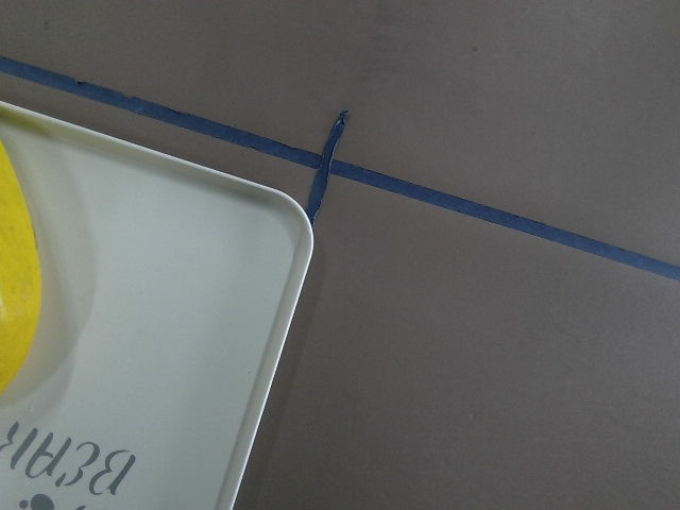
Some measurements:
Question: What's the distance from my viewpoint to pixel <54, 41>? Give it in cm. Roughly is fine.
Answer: 31 centimeters

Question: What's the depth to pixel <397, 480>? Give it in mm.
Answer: 324 millimeters

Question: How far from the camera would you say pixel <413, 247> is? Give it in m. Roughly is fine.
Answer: 0.33 meters

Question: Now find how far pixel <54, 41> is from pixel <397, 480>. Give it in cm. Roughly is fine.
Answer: 36 centimeters

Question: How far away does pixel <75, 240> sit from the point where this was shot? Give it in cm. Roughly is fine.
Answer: 31 centimeters

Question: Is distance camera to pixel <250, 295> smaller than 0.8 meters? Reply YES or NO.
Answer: YES

